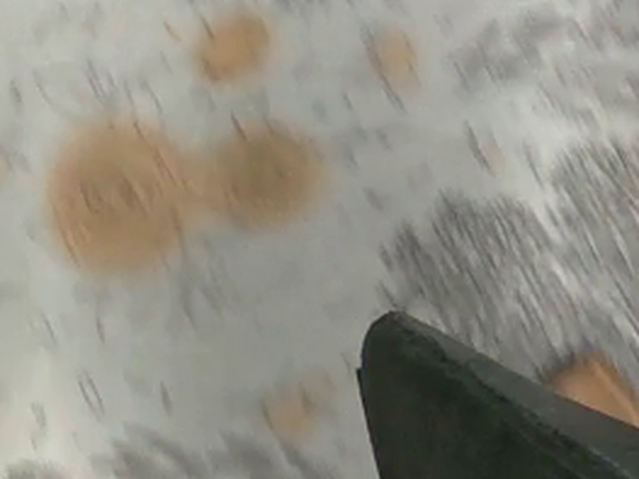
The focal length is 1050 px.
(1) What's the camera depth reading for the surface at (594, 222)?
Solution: About 30.8 cm.
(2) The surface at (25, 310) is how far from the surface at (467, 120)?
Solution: About 13.7 cm.
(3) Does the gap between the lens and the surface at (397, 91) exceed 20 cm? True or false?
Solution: True.
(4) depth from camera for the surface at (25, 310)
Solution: About 30.0 cm.
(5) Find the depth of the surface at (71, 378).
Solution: About 29.9 cm.
